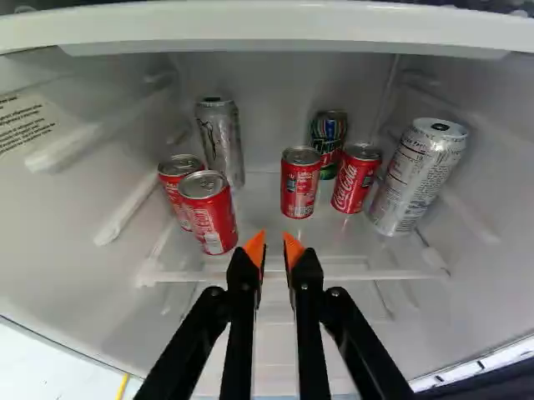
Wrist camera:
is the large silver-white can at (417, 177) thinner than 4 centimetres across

Nope

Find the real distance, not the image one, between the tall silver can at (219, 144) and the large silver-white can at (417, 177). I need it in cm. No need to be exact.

27

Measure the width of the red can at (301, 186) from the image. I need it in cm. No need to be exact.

5

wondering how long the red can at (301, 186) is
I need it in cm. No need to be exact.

11

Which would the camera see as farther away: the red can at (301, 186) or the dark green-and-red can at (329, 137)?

dark green-and-red can

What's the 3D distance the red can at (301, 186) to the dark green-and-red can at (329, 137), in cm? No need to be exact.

12

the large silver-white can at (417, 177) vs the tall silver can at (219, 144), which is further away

tall silver can

